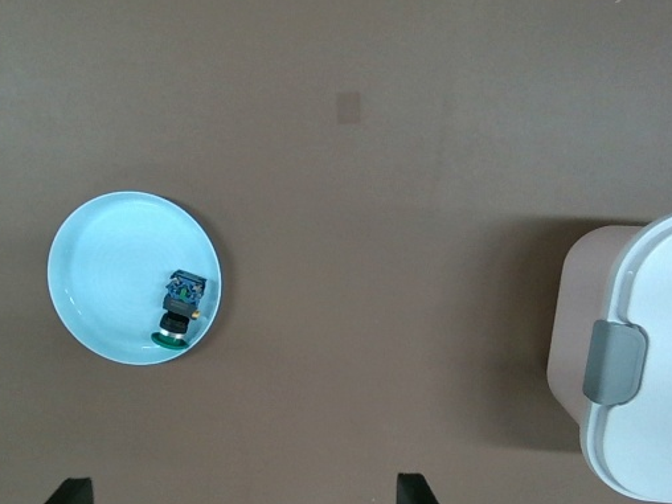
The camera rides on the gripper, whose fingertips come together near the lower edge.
> teleop check: sideways distance from claw to the light-blue plate at pixel (115, 252)? Reply in plain English.
Compared with the fingertips, the light-blue plate at pixel (115, 252) sits off to the side by 16.7 cm left.
> Moving forward 60 cm along where it's aimed, does the hand stay short of the light-blue plate at pixel (115, 252)?
Nope
> Which way in the onboard image, up or down, gets the tool pointing at the light-blue plate at pixel (115, 252)? Reply in plain English.
In this camera frame, the fingers aim at the light-blue plate at pixel (115, 252) once they move up.
